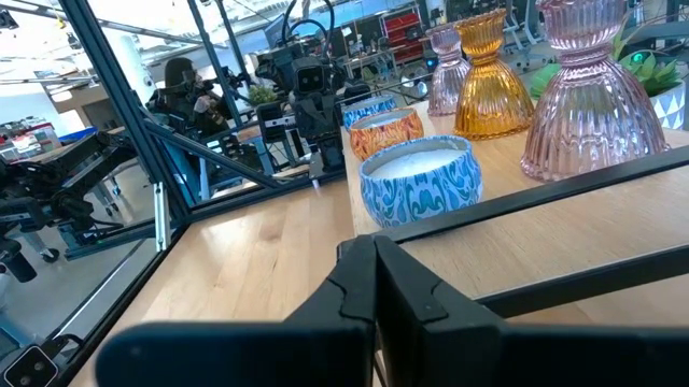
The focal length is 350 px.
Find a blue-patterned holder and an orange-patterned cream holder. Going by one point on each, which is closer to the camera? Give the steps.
Blue-patterned holder: at (405, 199), depth ≈ 15.9 cm
Orange-patterned cream holder: at (383, 129), depth ≈ 27.1 cm
Compare the depths: 15.9 < 27.1
Closer to the camera: blue-patterned holder
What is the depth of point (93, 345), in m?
0.446
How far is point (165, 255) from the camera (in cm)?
65.8
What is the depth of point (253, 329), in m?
0.035
